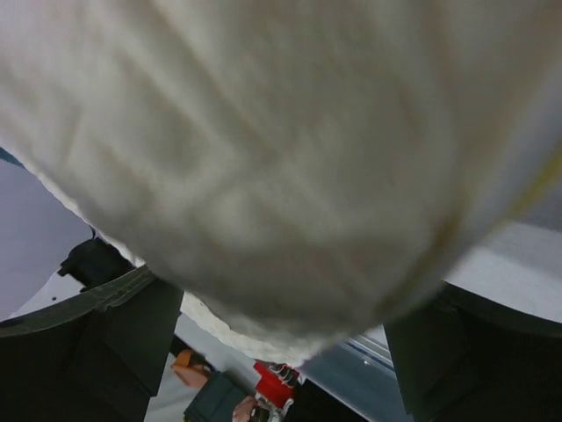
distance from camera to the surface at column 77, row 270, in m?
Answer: around 0.515 meters
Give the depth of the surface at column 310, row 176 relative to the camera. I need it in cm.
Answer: around 8.1 centimeters
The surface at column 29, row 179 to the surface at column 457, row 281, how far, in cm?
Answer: around 81.3 centimeters
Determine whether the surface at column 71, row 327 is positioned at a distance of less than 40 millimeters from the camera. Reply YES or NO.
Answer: NO
